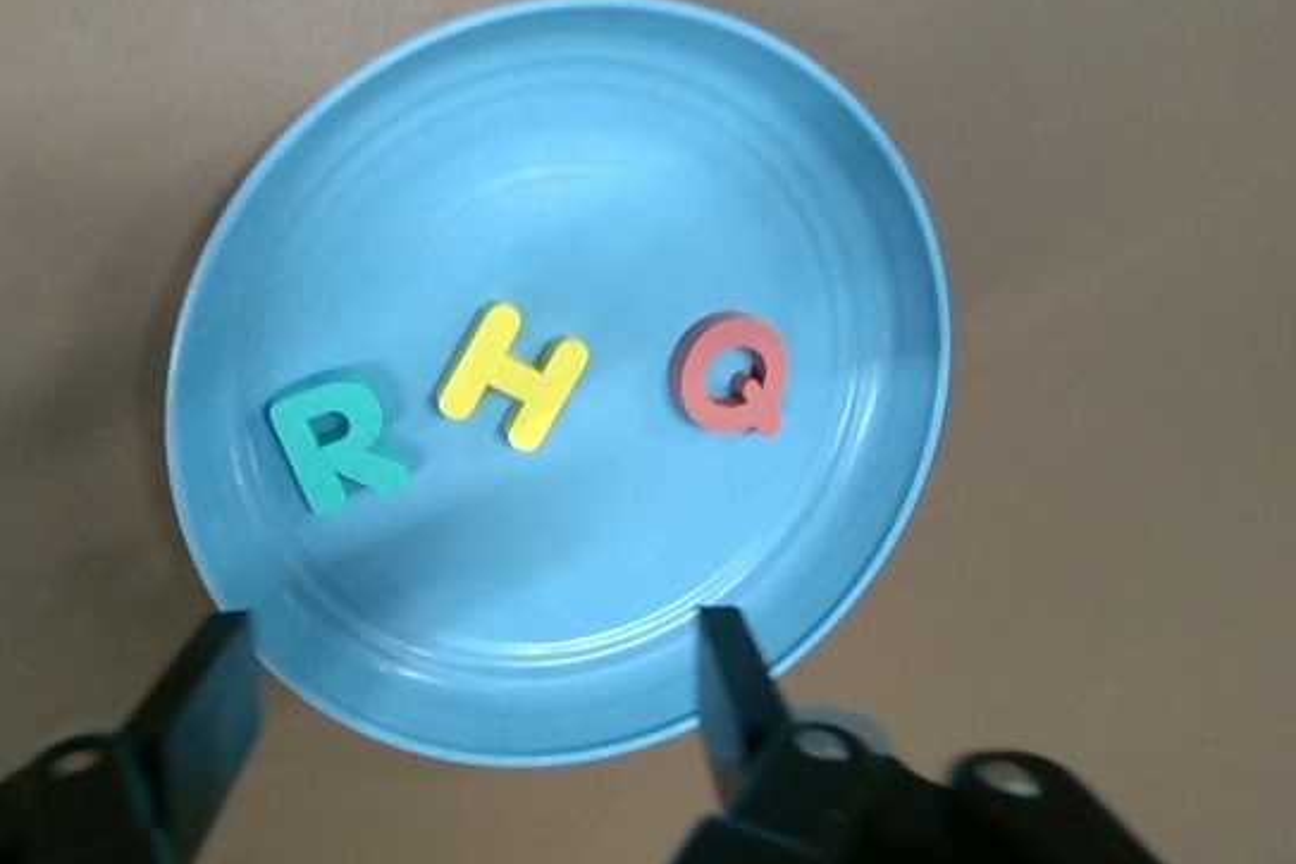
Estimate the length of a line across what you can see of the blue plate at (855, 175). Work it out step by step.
Actual size ≈ 19.5 cm
Opposite edges: (205, 587), (906, 173)
Apparent size = sqrt((906 - 205)^2 + (587 - 173)^2) = 814 px
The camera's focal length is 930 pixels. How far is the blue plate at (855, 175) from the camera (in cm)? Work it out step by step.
Distance from the camera = focal length * actual size / apparent size = 930 * 19.5 / 814 = 22.3 cm
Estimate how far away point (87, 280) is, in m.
0.212
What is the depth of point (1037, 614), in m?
0.311
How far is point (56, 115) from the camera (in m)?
0.202
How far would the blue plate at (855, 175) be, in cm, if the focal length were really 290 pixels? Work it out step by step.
Distance from the camera = focal length * actual size / apparent size = 290 * 19.5 / 814 = 6.9 cm
